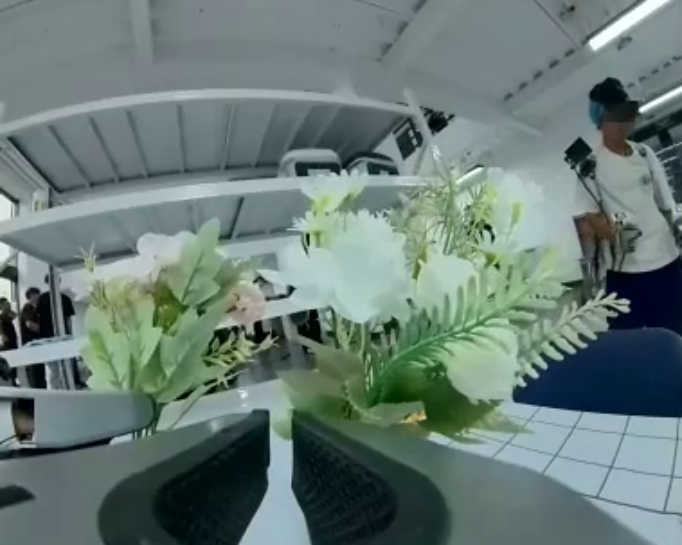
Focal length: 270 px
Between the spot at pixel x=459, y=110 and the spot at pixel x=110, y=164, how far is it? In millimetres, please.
3169 millimetres
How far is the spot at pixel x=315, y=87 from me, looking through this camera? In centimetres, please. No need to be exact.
187 centimetres
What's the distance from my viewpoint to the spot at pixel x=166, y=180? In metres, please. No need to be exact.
1.26 metres
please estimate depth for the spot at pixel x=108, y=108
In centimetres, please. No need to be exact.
66 centimetres
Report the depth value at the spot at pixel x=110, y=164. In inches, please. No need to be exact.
38 inches
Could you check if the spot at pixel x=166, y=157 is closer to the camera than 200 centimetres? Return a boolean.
true
